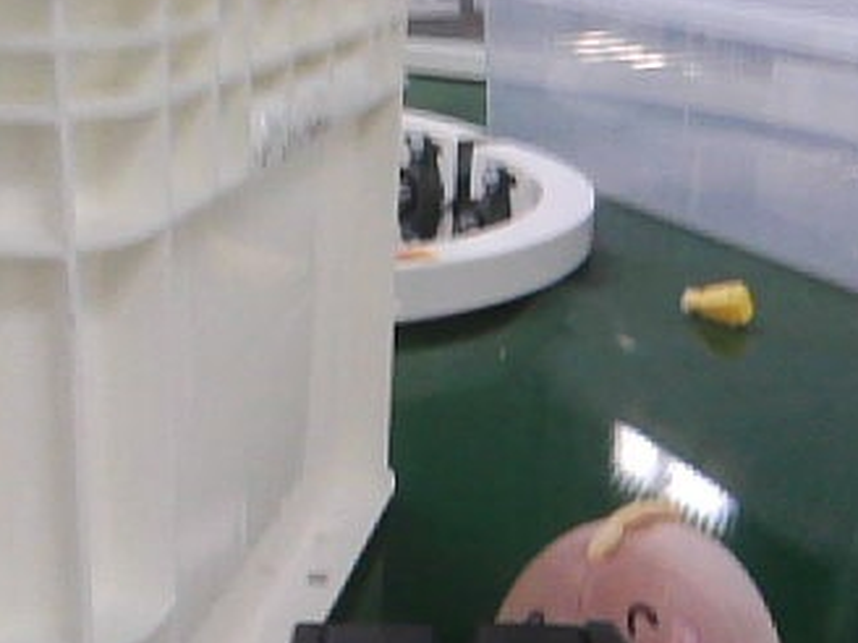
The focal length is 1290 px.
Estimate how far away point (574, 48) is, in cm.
112.5
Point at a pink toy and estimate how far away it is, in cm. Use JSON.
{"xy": [642, 573], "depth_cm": 35.0}
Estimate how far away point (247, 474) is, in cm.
43.1
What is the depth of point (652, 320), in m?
0.803
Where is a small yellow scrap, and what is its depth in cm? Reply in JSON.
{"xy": [723, 301], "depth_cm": 80.3}
